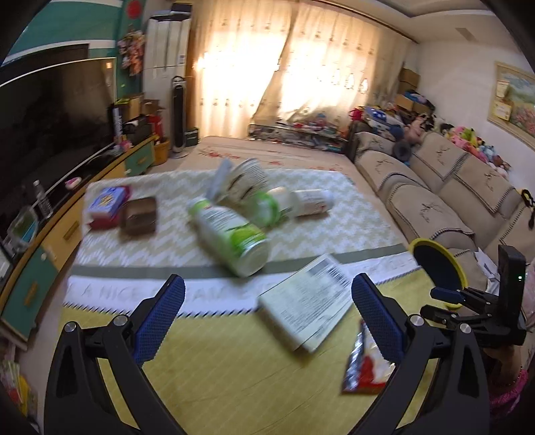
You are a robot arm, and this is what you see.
Width of the white paper cup please.
1: 4.3 cm 2: 7.5 cm 3: 2.5 cm 4: 13.0 cm
Answer: 2
Give me the depth of the white paper cup.
1: 16.3 cm 2: 136.9 cm 3: 33.1 cm 4: 67.3 cm
Answer: 3
